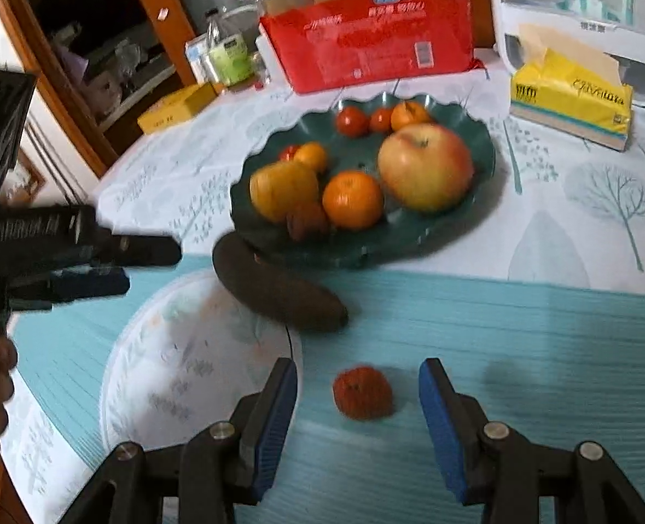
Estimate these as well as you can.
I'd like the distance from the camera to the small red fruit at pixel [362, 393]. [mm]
Its depth is about 157 mm.

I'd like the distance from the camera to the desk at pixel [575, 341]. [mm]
Its depth is about 152 mm.

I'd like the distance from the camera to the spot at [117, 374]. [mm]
Its depth is about 255 mm.

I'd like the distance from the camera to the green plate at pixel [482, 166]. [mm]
Its depth is about 237 mm.

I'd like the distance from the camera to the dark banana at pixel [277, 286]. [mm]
Its depth is about 215 mm.

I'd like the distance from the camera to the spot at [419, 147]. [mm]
Its depth is about 206 mm.

